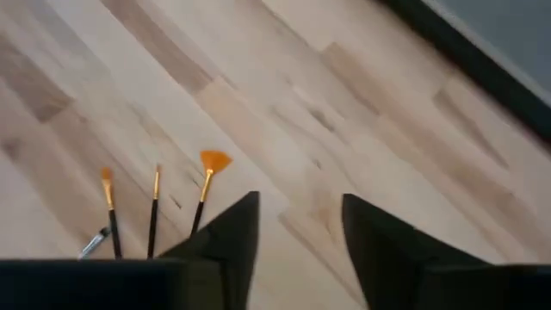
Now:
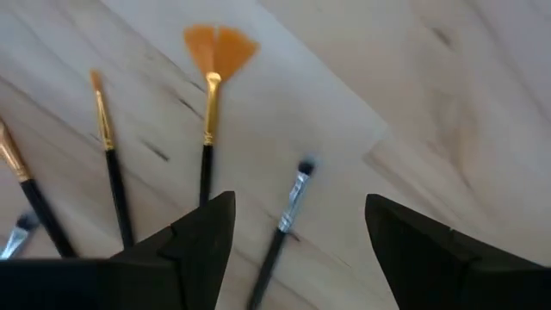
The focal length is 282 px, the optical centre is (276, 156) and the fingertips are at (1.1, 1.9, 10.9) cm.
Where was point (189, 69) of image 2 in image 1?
[200, 167]
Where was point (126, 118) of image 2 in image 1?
[166, 186]
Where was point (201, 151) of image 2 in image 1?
[197, 205]
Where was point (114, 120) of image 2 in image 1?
[160, 186]
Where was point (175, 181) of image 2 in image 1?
[181, 218]
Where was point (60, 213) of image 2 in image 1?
[120, 229]
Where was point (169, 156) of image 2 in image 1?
[181, 206]
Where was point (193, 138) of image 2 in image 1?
[195, 198]
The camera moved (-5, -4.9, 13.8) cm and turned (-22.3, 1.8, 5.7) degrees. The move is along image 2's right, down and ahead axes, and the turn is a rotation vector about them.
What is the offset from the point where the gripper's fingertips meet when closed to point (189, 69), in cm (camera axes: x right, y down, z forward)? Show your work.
Match in image 1: (200, 167)
Lens distortion: small
Without the rotation = (200, 167) rotated by (22.3, -1.8, -5.7) degrees = (181, 62)
Disparity in x = 181 − 189 = -8 px, too small to triangulate
Depth ≈ 12.7 cm
Right of the camera = (x − centre x) × depth / focal length = (189 − 276) × 12.7 / 282 = -3.9 cm
Down from the camera = (y − centre y) × depth / focal length = (69 − 156) × 12.7 / 282 = -3.9 cm
From the fingertips = (right, down, depth) − fingertips = (-3.9, -3.9, 12.7) − (1.1, 1.9, 10.9) = (-5.0, -5.8, 1.8) cm
If I closed now, would that point be between the fingertips? no
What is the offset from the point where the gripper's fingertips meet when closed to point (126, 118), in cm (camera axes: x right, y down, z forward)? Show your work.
Match in image 1: (166, 186)
Lens distortion: small
Without the rotation = (166, 186) rotated by (22.3, -1.8, -5.7) degrees = (150, 86)
Disparity in y = 86 − 118 = -32 px
Pixels from centre = 86 − 156 = -70 px
Depth = (focal length × move down − pixels from centre × move ahead) / disparity = (282 × (-4.9) − (-70) × 13.8) / (-32) = (-1381.8 − (-966)) / (-32) = -415.8 / (-32) = 13.0 cm
Right of the camera = (x − centre x) × depth / focal length = (126 − 276) × 13.0 / 282 = -6.9 cm
Down from the camera = (y − centre y) × depth / focal length = (118 − 156) × 13.0 / 282 = -1.8 cm
From the fingertips = (right, down, depth) − fingertips = (-6.9, -1.8, 13.0) − (1.1, 1.9, 10.9) = (-8.0, -3.7, 2.1) cm
If I closed now, would that point be between the fingertips? no
